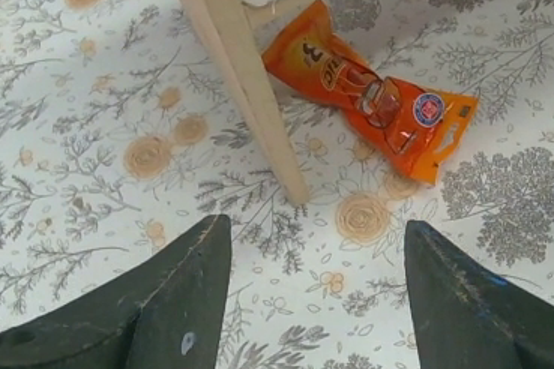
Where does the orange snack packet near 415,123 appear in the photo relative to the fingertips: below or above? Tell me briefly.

In the photo, the orange snack packet near 415,123 is above the fingertips.

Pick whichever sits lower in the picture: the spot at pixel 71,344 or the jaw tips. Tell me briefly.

In the picture, the spot at pixel 71,344 appears lower than the jaw tips.

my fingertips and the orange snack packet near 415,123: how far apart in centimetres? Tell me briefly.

29.0 centimeters from the fingertips.

